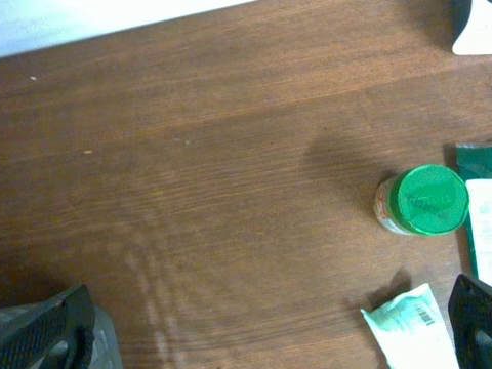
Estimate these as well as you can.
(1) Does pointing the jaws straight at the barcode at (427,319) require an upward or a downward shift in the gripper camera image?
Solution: Down.
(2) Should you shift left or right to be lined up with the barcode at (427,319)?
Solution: Right.
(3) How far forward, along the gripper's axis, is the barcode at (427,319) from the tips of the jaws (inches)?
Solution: Approx. 6.8 in.
